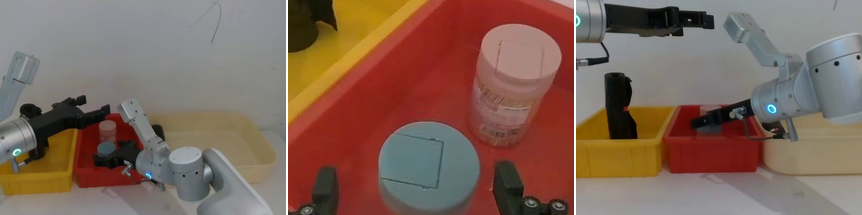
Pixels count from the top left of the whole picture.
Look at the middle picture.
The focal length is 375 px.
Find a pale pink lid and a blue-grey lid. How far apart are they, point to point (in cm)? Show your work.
Pale pink lid: at (516, 79), depth ≈ 22.1 cm
Blue-grey lid: at (429, 165), depth ≈ 17.9 cm
Gap across the image ≈ 7.0 cm
Depth gap = 22.1 − 17.9 = 4.2 cm
Straight-line distance = √(gap across the image² + depth gap²) = √(7.0² + 4.2²) = 8.2 cm
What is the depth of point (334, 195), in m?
0.163
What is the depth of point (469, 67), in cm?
32.9
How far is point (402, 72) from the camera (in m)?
0.281
